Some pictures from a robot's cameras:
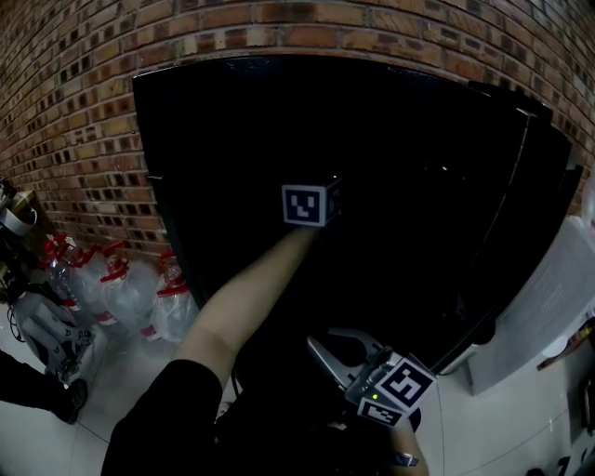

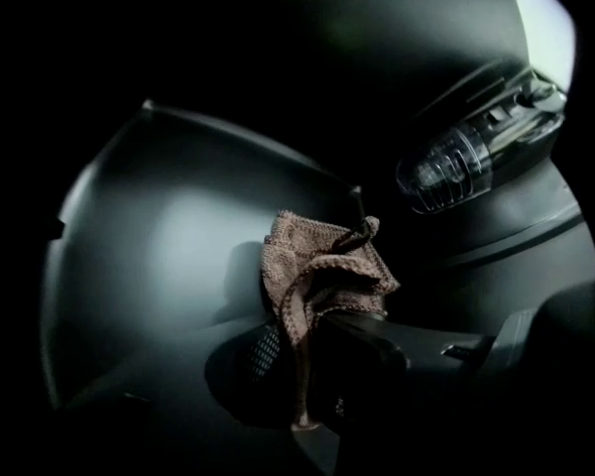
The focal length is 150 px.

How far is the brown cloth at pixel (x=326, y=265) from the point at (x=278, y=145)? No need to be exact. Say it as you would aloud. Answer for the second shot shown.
thirteen centimetres
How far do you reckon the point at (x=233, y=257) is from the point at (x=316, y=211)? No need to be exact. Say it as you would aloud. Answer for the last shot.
nine centimetres
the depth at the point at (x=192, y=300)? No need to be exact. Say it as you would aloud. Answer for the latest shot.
eight centimetres
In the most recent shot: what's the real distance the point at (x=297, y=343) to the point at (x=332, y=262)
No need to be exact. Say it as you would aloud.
six centimetres
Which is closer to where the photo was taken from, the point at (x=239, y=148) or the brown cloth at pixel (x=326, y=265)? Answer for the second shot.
the brown cloth at pixel (x=326, y=265)
